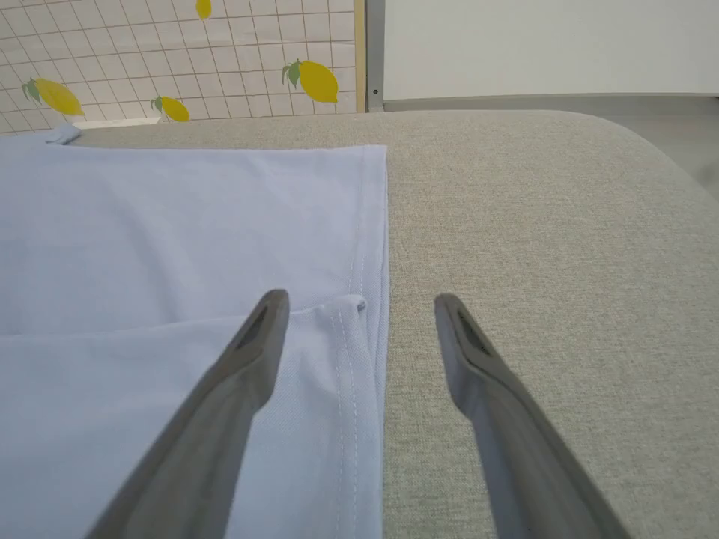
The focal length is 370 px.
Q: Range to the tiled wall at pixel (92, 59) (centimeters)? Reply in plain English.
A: Roughly 73.7 centimeters.
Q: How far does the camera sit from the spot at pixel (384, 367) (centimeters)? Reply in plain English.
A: 18.0 centimeters from the camera.
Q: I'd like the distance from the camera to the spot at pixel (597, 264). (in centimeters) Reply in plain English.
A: Estimated at 22.8 centimeters.
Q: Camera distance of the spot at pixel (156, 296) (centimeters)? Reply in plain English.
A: The depth is 20.8 centimeters.
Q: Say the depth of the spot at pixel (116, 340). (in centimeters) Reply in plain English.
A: Depth: 18.9 centimeters.
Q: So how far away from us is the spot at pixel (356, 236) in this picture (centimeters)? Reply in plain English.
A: The camera is 23.7 centimeters from the spot at pixel (356, 236).
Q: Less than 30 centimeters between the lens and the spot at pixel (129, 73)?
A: No.
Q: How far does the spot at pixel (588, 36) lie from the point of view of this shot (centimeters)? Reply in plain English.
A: Somewhere near 91.1 centimeters.
